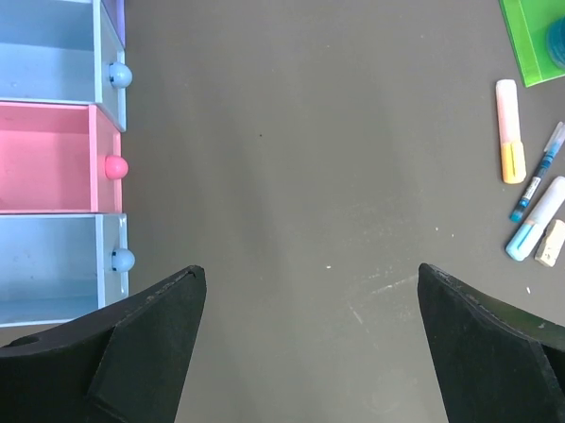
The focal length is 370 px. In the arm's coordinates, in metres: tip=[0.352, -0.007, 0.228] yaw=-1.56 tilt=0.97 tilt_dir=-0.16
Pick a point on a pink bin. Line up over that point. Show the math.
Pink bin: pixel (61, 162)
Where the gripper would land: (259, 263)
Error right in the image ≈ -0.170 m
Error up in the image ≈ 0.087 m
Image right, in the arm's axes = (cos(yaw), sin(yaw)) = (cos(-1.56), sin(-1.56)) = (0.011, -1.000)
Image up, in the arm's axes = (-sin(yaw), cos(yaw)) = (1.000, 0.011)
Move = error right × image right + error up × image up = -0.170 × (0.011, -1.000) + 0.087 × (1.000, 0.011) = (0.085, 0.171) m
Goal = tip + move = (0.352, -0.007) + (0.085, 0.171) = (0.437, 0.164) m
Length of the move = √(0.085² + 0.171²) = 0.191 m
Lined up already (within 0.02 m)? 0.191 ≥ 0.02, so no
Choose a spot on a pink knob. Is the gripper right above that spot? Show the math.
Pink knob: pixel (116, 165)
Where the gripper would land: (259, 263)
Error right in the image ≈ -0.115 m
Error up in the image ≈ 0.077 m
Image right, in the arm's axes = (cos(yaw), sin(yaw)) = (cos(-1.56), sin(-1.56)) = (0.011, -1.000)
Image up, in the arm's axes = (-sin(yaw), cos(yaw)) = (1.000, 0.011)
Move = error right × image right + error up × image up = -0.115 × (0.011, -1.000) + 0.077 × (1.000, 0.011) = (0.076, 0.116) m
Goal = tip + move = (0.352, -0.007) + (0.076, 0.116) = (0.428, 0.109) m
Length of the move = √(0.076² + 0.116²) = 0.139 m
Lined up (within 0.02 m)? 0.139 ≥ 0.02, so no
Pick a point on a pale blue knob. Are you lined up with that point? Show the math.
Pale blue knob: pixel (120, 75)
Where the gripper would land: (259, 263)
Error right in the image ≈ -0.114 m
Error up in the image ≈ 0.149 m
Image right, in the arm's axes = (cos(yaw), sin(yaw)) = (cos(-1.56), sin(-1.56)) = (0.011, -1.000)
Image up, in the arm's axes = (-sin(yaw), cos(yaw)) = (1.000, 0.011)
Move = error right × image right + error up × image up = -0.114 × (0.011, -1.000) + 0.149 × (1.000, 0.011) = (0.148, 0.116) m
Goal = tip + move = (0.352, -0.007) + (0.148, 0.116) = (0.500, 0.109) m
Length of the move = √(0.148² + 0.116²) = 0.188 m
Lined up (within 0.02 m)? 0.188 ≥ 0.02, so no
